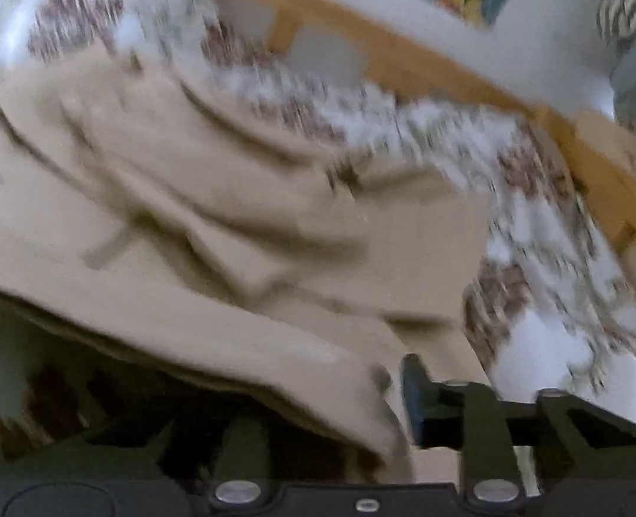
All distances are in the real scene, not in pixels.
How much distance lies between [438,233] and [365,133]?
21.3 cm

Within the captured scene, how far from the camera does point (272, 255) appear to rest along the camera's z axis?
334mm

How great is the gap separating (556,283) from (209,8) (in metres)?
0.692

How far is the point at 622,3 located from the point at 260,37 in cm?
61.2

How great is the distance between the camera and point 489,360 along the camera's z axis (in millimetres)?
298

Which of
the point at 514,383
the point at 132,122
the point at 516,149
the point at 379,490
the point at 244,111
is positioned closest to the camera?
the point at 379,490

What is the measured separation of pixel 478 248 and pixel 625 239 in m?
0.254

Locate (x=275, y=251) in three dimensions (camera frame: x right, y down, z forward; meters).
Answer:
(-0.033, -0.006, 0.339)

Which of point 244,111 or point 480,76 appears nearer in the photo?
point 244,111

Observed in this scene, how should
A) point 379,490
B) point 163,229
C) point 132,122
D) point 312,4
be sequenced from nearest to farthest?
point 379,490 < point 163,229 < point 132,122 < point 312,4

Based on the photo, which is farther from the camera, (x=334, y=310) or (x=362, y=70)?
(x=362, y=70)

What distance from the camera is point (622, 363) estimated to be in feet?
0.828

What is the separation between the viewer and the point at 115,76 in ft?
1.538

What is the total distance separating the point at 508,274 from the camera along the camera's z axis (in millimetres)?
372

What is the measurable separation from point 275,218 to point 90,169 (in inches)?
6.31

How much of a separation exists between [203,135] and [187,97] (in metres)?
0.055

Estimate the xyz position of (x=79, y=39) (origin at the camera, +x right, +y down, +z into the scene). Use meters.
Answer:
(-0.340, -0.299, 0.492)

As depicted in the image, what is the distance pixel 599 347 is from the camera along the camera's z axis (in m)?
0.278

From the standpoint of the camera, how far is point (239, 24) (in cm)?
70.7

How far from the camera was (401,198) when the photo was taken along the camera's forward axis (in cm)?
47.4

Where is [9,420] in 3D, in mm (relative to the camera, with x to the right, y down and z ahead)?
(-139, 70, 149)

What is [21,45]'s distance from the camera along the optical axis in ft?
1.363

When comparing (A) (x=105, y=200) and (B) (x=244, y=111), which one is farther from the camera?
(B) (x=244, y=111)
